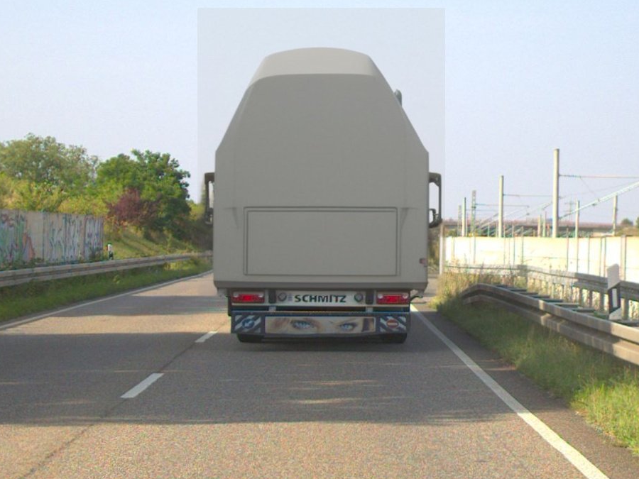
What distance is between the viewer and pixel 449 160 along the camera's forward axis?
30.8 m

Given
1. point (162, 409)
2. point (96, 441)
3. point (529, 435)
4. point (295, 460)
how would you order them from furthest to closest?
point (162, 409), point (529, 435), point (96, 441), point (295, 460)

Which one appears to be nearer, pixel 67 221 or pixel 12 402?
pixel 12 402

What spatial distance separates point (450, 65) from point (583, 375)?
764 centimetres

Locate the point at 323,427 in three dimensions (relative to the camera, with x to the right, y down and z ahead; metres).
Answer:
(0.03, 1.46, 19.01)

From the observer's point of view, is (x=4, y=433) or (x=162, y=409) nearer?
(x=4, y=433)

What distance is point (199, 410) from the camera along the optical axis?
67.9ft

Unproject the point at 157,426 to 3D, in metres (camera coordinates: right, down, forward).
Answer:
(-1.26, 1.45, 19.01)

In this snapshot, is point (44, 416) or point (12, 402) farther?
point (12, 402)

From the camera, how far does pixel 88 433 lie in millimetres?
18197

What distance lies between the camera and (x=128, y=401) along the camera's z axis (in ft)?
71.6

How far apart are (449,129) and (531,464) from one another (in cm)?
1500

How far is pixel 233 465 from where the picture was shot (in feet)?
52.0

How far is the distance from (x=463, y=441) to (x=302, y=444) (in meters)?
1.27

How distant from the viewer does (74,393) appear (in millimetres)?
22875

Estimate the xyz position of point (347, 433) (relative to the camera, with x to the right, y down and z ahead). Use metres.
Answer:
(0.21, 1.48, 18.63)

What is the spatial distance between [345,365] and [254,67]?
4.54 metres

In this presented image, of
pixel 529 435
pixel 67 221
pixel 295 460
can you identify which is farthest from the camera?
pixel 67 221

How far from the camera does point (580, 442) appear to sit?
58.8 ft

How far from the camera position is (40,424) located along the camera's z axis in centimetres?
1893

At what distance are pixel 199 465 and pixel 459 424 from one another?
4.21 metres

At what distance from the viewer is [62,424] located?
19.0m

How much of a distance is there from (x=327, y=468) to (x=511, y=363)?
44.8 ft
